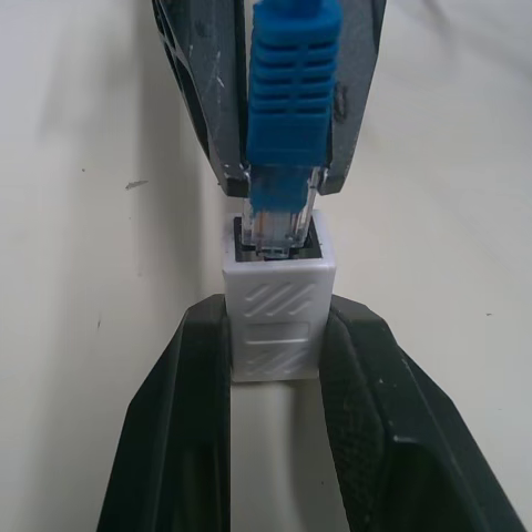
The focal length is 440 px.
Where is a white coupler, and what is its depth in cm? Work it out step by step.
Position in the image: (278, 305)
Opposite edges: (225, 301), (332, 293)
Apparent span = sqrt((332 - 225)**2 + (301 - 293)**2) = 107 px
Actual span ~ 1.9 cm
Distance = focal length * actual span / apparent span = 440 * 1.9 / 107 = 7.8 cm
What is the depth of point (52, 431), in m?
0.09
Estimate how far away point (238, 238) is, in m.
0.08
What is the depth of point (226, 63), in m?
0.07
